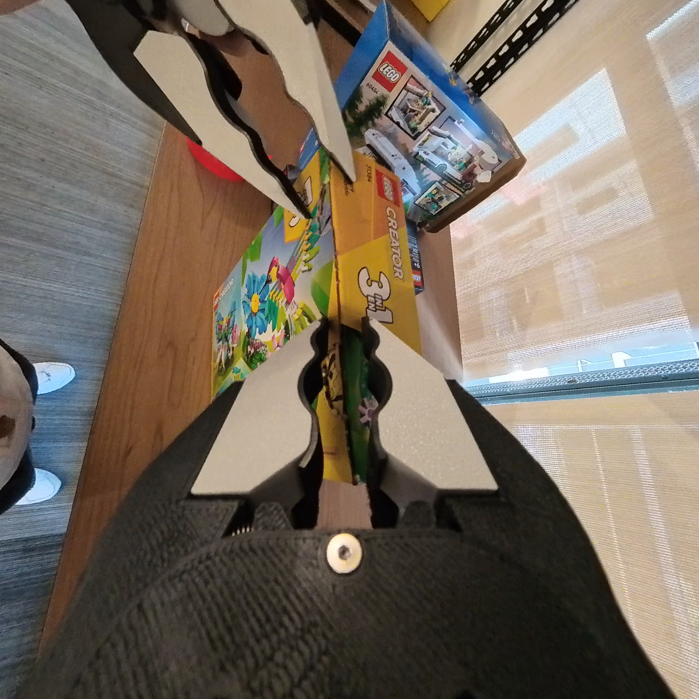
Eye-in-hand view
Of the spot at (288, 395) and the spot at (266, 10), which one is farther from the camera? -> Of the spot at (266, 10) and the spot at (288, 395), the more distant from the viewpoint is the spot at (266, 10).
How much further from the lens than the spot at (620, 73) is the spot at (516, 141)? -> The camera's distance to the spot at (516, 141) is greater than its distance to the spot at (620, 73) by 14.1 centimeters.
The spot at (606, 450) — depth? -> From the viewpoint of this photo, the spot at (606, 450) is 43.7 centimeters away.
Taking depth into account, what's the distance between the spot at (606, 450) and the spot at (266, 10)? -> Measured in 3D, the distance from the spot at (606, 450) to the spot at (266, 10) is 59.9 centimeters.
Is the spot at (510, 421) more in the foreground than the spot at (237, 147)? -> No
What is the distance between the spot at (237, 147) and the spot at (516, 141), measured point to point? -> Going straight from the spot at (237, 147) to the spot at (516, 141) covers 72.7 centimeters.
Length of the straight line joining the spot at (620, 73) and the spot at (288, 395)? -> The distance of the spot at (620, 73) from the spot at (288, 395) is about 78.8 centimeters.
